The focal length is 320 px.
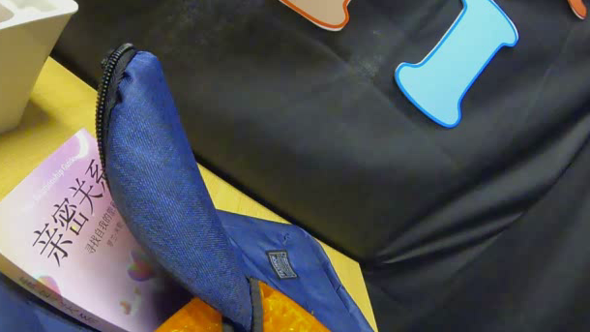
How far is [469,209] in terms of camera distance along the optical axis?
25.75 inches

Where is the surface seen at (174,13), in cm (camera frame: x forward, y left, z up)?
(41.6, 18.7, 28.3)

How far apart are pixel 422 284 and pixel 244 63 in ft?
2.516

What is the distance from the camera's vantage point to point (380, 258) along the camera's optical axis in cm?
73.4

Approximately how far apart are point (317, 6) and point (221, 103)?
0.811 ft

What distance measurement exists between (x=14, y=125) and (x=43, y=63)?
0.116 m

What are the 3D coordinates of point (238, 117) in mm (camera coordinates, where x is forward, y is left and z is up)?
(524, 97, 96)

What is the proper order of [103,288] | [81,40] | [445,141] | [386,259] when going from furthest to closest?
[386,259]
[445,141]
[81,40]
[103,288]

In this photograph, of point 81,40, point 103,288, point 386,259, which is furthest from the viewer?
point 386,259

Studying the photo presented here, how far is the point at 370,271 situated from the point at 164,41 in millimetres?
762

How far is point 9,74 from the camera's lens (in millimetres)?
208

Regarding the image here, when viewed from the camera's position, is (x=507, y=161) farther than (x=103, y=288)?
Yes

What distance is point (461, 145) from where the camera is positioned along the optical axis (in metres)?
0.567

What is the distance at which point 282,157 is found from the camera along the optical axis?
56.9 centimetres

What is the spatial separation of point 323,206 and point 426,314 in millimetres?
513

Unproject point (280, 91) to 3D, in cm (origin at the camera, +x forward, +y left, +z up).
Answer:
(50.2, 2.3, 14.1)

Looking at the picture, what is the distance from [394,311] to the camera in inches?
31.51

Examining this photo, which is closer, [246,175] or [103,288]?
[103,288]

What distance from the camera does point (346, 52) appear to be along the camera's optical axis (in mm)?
471

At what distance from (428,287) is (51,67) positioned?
109.1 centimetres

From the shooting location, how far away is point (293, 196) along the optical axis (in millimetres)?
620

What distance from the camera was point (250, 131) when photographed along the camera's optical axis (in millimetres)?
539

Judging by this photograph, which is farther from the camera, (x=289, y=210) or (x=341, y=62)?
(x=289, y=210)
